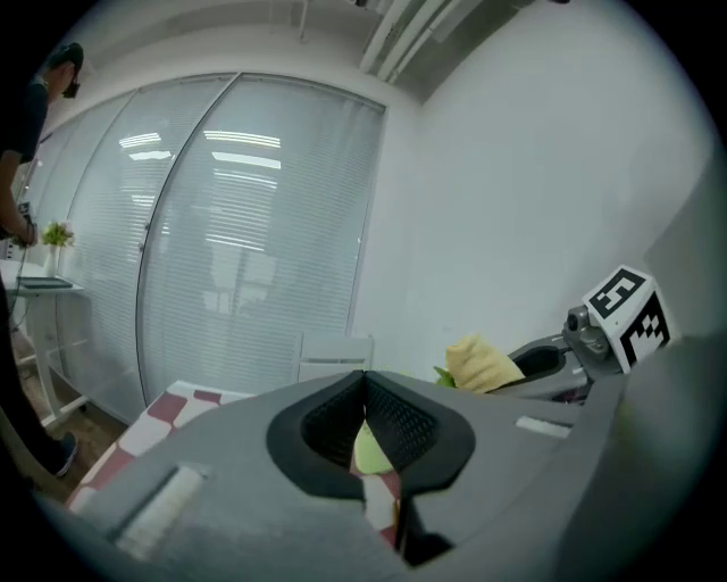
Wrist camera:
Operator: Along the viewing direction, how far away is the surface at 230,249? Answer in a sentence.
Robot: Along the camera's viewing axis, the surface at 230,249 is 60 cm out.
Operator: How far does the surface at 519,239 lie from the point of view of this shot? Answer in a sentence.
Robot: From the look of it, the surface at 519,239 is 39 cm from the camera.
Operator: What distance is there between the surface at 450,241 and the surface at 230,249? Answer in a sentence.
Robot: Between the surface at 450,241 and the surface at 230,249, the distance is 91 cm.
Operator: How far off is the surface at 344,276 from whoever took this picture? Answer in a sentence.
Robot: Measured from the camera, the surface at 344,276 is 79 cm away.
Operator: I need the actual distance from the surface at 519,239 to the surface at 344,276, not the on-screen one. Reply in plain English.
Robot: Straight-line distance, the surface at 519,239 to the surface at 344,276: 68 cm.
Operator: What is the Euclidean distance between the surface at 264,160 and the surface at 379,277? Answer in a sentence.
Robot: Measured in 3D, the distance from the surface at 264,160 to the surface at 379,277 is 81 cm.
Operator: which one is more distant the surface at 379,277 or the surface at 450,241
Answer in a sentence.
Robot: Checking the surface at 379,277 against the surface at 450,241, the farther from the camera turns out to be the surface at 379,277.
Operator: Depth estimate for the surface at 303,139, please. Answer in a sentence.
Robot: The z-distance from the camera to the surface at 303,139 is 70 cm.
